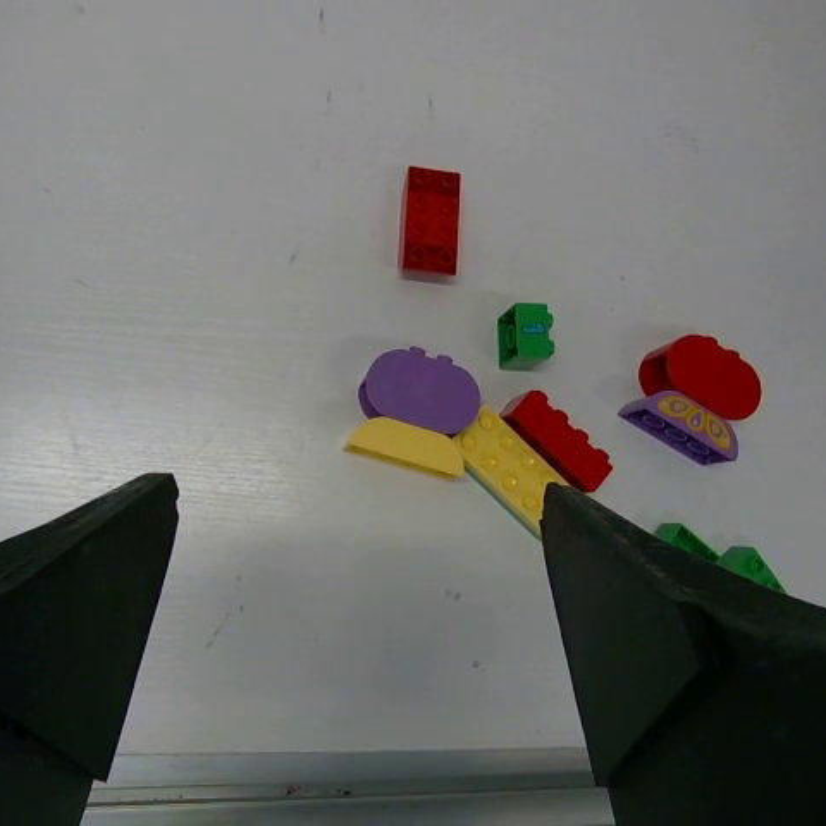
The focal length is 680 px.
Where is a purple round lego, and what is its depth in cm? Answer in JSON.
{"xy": [422, 391], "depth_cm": 36.1}
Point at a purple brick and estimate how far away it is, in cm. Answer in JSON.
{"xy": [666, 413], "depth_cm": 38.3}
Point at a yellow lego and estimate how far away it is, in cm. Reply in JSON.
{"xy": [498, 456], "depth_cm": 37.4}
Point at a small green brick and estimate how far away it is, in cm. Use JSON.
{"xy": [525, 345], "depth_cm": 37.6}
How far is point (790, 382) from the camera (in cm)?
43.5
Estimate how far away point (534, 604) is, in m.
0.39
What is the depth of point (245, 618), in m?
0.36
